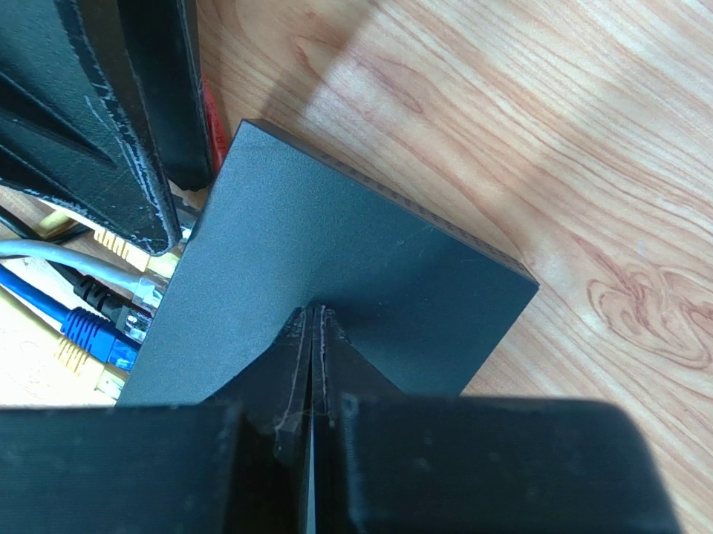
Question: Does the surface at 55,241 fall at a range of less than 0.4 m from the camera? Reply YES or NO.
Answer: YES

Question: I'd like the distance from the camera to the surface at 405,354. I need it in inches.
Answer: ~6 in

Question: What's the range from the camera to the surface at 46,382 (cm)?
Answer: ~22 cm

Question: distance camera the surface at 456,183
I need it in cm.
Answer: ~16 cm

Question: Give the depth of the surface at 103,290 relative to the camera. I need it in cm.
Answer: ~18 cm

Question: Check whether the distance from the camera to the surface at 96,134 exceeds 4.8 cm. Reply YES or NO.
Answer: YES

